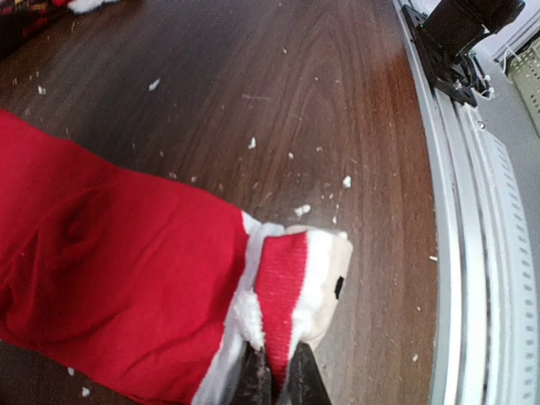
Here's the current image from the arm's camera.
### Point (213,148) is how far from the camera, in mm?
Approximately 129 millimeters.

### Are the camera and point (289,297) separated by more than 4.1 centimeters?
Yes.

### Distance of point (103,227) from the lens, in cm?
Approximately 9.3 centimeters.

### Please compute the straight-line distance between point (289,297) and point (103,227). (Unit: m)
Approximately 0.073 meters.

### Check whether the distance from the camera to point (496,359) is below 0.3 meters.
Yes.

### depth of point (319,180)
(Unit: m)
Approximately 0.141 meters.

